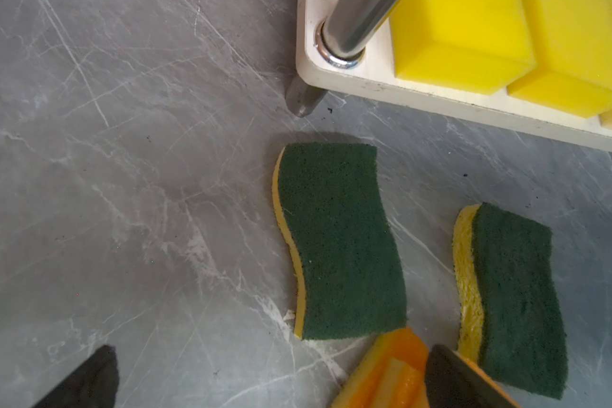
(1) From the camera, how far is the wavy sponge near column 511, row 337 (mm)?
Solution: 212 millimetres
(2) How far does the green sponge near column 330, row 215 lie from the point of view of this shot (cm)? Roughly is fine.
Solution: 20 centimetres
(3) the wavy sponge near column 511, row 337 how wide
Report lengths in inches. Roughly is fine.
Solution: 3 inches
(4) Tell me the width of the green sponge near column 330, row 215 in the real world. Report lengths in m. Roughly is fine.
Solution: 0.07 metres
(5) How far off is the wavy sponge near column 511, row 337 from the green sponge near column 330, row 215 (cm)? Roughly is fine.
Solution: 15 centimetres
